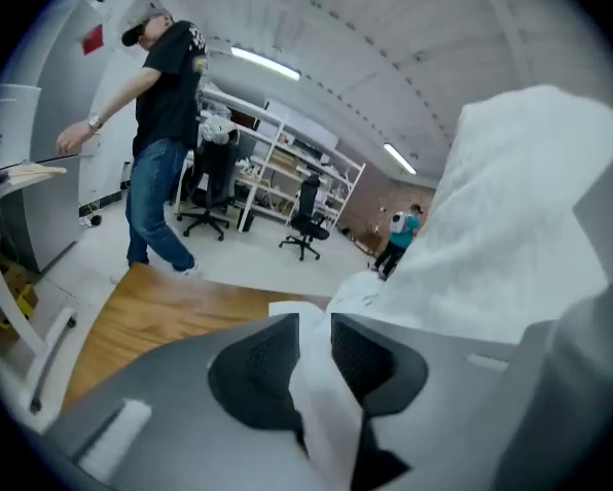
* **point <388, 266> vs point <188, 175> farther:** Point <388, 266>
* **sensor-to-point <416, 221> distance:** 2.14m
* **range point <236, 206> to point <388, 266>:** 2.36m
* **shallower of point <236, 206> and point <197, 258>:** Point <197, 258>
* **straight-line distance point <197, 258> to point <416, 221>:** 2.82m
